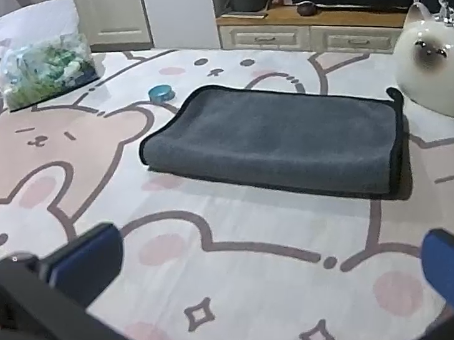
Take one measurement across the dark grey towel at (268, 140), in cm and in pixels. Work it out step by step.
Real span ≈ 30.7 cm
Edge pixels: (145, 139), (405, 142)
Apparent span = √((405 - 145)² + (142 - 139)²) = 260 px
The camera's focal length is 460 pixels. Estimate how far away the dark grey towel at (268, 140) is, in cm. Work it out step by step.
Distance from the camera = focal length × real span / apparent span = 460 × 30.7 / 260 = 54.3 cm
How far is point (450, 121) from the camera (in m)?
0.56
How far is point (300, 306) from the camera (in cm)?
36.8
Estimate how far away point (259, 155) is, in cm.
51.1
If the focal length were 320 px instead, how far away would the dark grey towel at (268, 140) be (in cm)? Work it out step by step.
Distance from the camera = focal length × real span / apparent span = 320 × 30.7 / 260 = 37.8 cm
